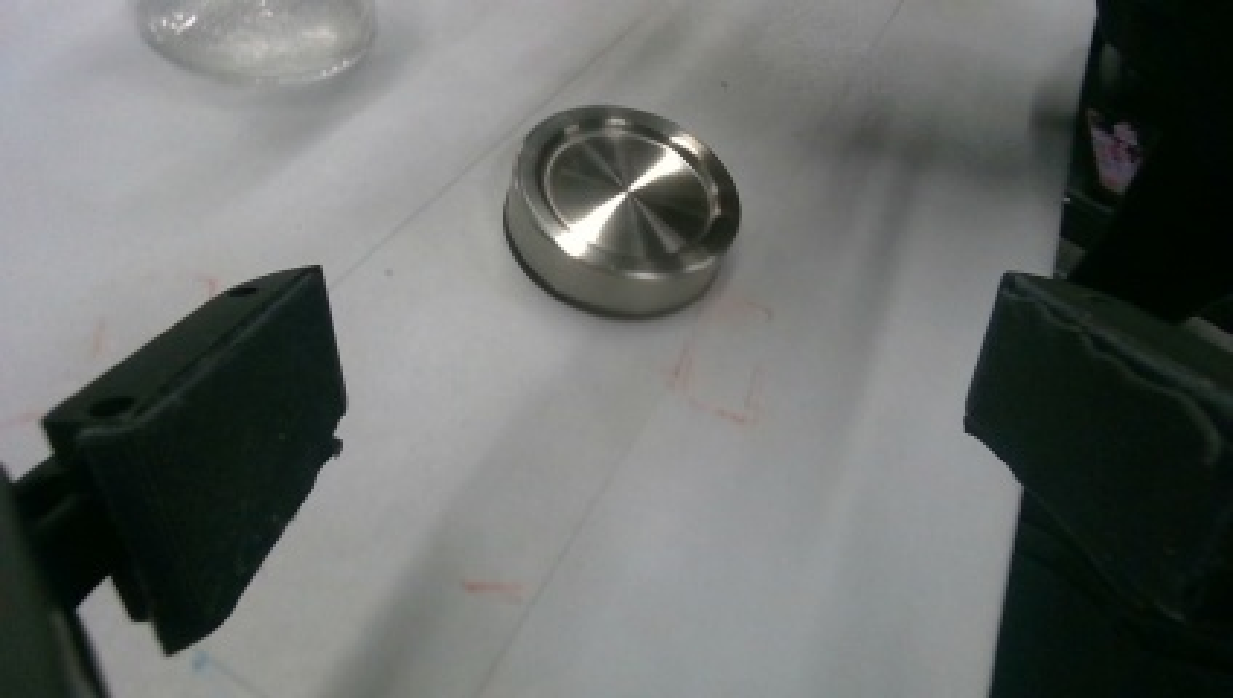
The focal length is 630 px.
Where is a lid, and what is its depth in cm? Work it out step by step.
Pixel: (623, 207)
Endpoints: (515, 160), (720, 263)
Span in the image = sqrt((720 - 515)^2 + (263 - 160)^2) = 229 px
Real span: about 6.8 cm
Distance from the camera = focal length * real span / span in the image = 630 * 6.8 / 229 = 18.7 cm
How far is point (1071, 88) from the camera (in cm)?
34.1
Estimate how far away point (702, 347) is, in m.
0.192
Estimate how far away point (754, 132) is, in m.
0.252
